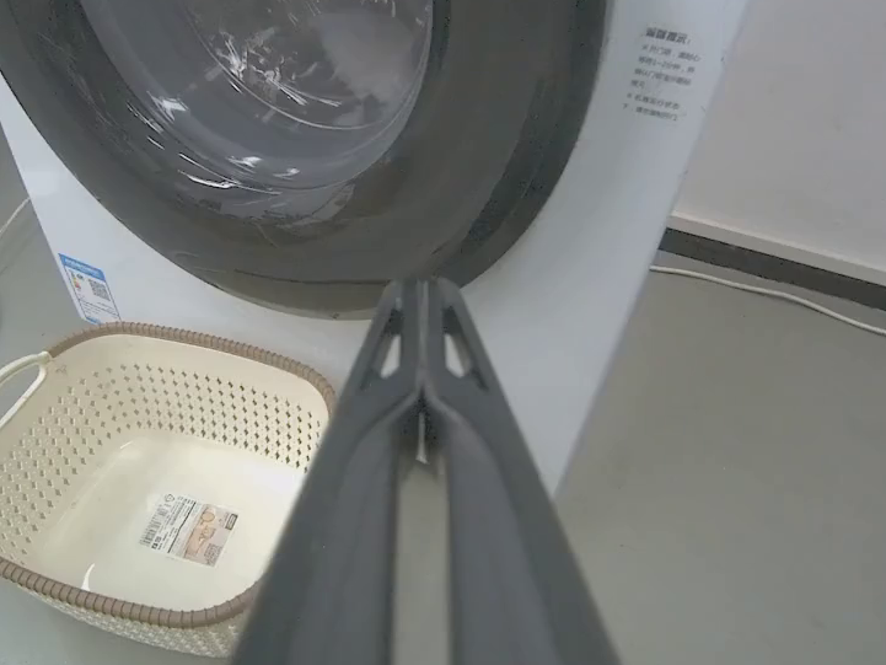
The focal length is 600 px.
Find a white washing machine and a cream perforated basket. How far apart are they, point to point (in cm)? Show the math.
White washing machine: at (353, 38), depth ≈ 41.1 cm
Cream perforated basket: at (118, 497), depth ≈ 60.5 cm
Difference across the image ≈ 46.7 cm
Depth difference = 60.5 - 41.1 = 19.4 cm
Straight-line distance = sqrt(difference across the image^2 + depth difference^2) = sqrt(46.7^2 + 19.4^2) = 50.6 cm
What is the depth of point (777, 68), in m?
0.75
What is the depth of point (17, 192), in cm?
103.7
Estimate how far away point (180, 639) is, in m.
0.43
